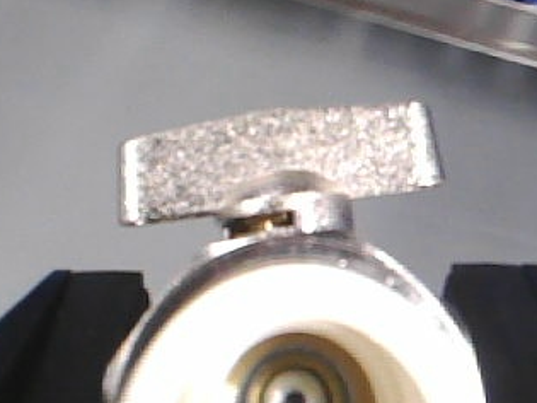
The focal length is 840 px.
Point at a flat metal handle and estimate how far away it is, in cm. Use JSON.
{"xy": [282, 161], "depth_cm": 12.2}
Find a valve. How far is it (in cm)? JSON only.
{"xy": [294, 344], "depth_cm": 10.2}
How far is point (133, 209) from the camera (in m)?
0.138
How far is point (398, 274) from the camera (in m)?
0.104
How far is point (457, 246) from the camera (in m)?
1.188
